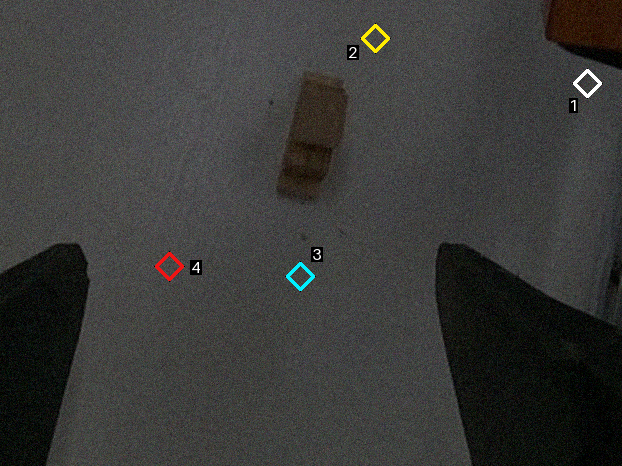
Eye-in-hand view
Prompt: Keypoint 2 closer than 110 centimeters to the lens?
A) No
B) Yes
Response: B)

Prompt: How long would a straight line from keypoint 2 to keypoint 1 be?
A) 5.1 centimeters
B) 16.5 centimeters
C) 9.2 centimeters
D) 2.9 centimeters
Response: B)

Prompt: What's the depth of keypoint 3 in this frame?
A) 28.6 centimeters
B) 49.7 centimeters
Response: B)

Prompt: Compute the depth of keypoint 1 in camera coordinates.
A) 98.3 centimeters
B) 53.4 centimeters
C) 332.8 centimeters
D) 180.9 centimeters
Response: B)

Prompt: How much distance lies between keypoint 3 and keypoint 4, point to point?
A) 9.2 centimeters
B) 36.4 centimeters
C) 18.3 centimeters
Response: A)

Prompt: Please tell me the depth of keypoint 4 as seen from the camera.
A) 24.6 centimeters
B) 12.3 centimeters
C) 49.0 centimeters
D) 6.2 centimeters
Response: C)

